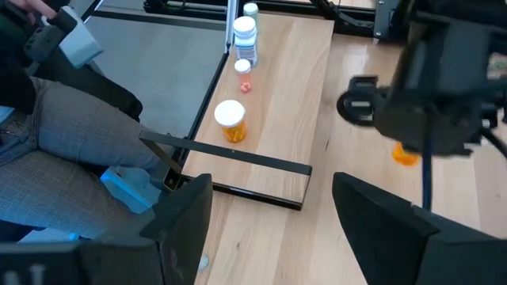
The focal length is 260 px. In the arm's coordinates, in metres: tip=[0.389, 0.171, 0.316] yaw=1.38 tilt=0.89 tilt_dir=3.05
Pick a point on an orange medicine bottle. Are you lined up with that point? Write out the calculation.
Orange medicine bottle: at (230, 110)
Going straight down, the gripper lands at: (286, 257)
Error right in the picture ≈ -0.072 m
Error up in the picture ≈ 0.191 m
Picture right, in the arm's axes = (cos(yaw), sin(yaw)) = (cos(1.38), sin(1.38)) = (0.190, 0.982)
Picture up, in the arm's axes = (-sin(yaw), cos(yaw)) = (-0.982, 0.190)
Move = error right · picture right + error up · picture up = -0.072 · (0.190, 0.982) + 0.191 · (-0.982, 0.190) = (-0.201, -0.034) m
Target = tip + move = (0.389, 0.171) + (-0.201, -0.034) = (0.188, 0.137) m
Distance to move = √((-0.201)² + (-0.034)²) = 0.204 m
Lined up (within 0.02 m)? 0.204 ≥ 0.02, so no
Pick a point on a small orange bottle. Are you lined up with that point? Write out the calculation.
Small orange bottle: at (242, 66)
Going straight down, the gripper lands at: (286, 257)
Error right in the picture ≈ -0.057 m
Error up in the picture ≈ 0.282 m
Picture right, in the arm's axes = (cos(yaw), sin(yaw)) = (cos(1.38), sin(1.38)) = (0.190, 0.982)
Picture up, in the arm's axes = (-sin(yaw), cos(yaw)) = (-0.982, 0.190)
Move = error right · picture right + error up · picture up = -0.057 · (0.190, 0.982) + 0.282 · (-0.982, 0.190) = (-0.288, -0.002) m
Target = tip + move = (0.389, 0.171) + (-0.288, -0.002) = (0.101, 0.169) m
Distance to move = √((-0.288)² + (-0.002)²) = 0.288 m
Lined up (within 0.02 m)? 0.288 ≥ 0.02, so no
